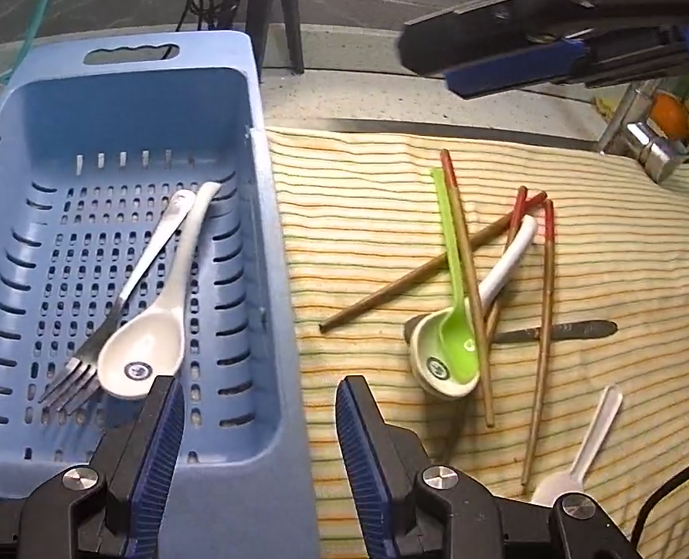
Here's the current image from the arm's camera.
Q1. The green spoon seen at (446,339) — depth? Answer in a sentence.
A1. The green spoon seen at (446,339) has a depth from the camera of 23.9 centimetres.

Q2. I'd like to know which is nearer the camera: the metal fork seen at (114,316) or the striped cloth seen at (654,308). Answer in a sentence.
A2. In the comparison between the metal fork seen at (114,316) and the striped cloth seen at (654,308), the closer to the camera is the metal fork.

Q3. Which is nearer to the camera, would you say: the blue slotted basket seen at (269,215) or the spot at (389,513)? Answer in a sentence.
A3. Measured from the camera, the closer of the blue slotted basket seen at (269,215) and the spot at (389,513) is the spot at (389,513).

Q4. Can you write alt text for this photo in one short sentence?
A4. A robot gripper hovers over a blue basket and a striped cloth with spoons, chopsticks and other utensils.

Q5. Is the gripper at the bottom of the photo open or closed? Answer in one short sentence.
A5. The gripper is open, with a clear gap between its two fingers.

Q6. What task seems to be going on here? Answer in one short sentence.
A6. The robot seems to be sorting utensils between the striped cloth and the blue basket.

